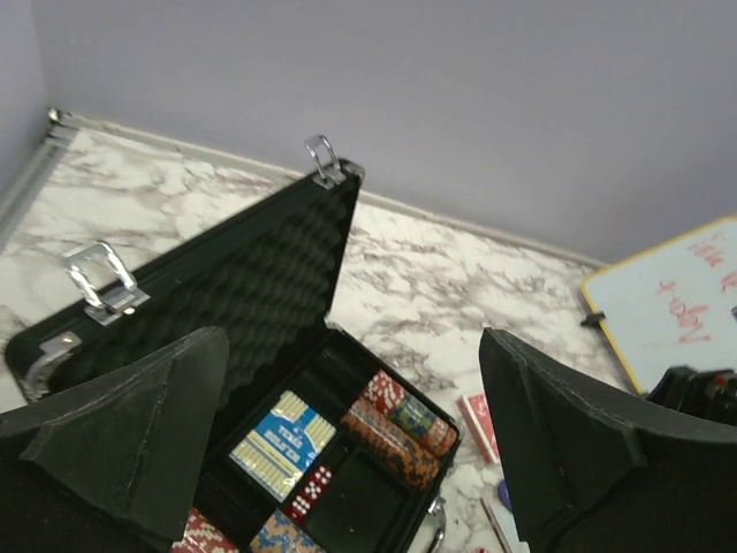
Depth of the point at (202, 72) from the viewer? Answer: Close to 62.5 cm.
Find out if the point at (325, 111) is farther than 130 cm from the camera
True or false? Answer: false
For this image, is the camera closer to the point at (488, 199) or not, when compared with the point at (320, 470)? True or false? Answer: false
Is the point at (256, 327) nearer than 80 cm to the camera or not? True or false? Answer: true
